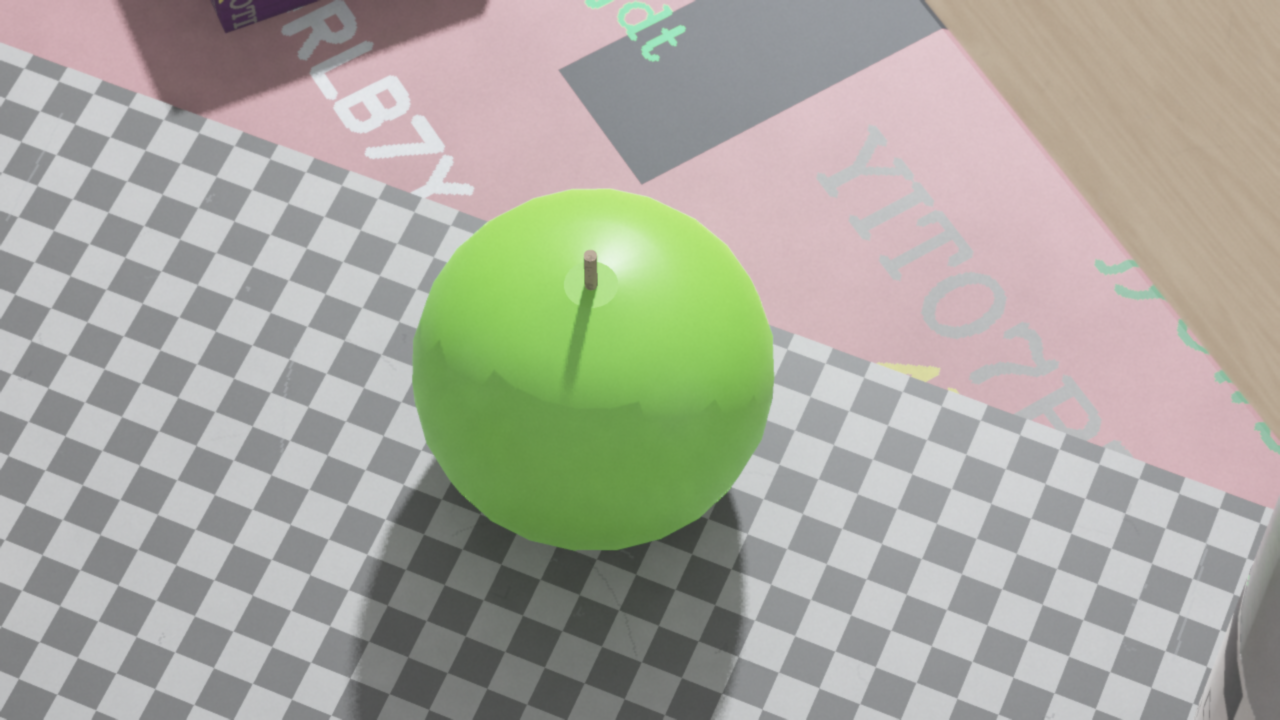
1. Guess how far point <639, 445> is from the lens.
about 57.9 centimeters
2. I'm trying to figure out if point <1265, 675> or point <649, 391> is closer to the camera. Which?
point <1265, 675>
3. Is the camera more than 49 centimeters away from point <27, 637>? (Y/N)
Y
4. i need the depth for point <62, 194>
about 66.6 centimeters
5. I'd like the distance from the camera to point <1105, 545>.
about 62.6 centimeters
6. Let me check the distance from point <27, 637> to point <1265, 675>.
about 27.1 centimeters
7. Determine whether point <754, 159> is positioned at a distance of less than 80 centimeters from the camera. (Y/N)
Y
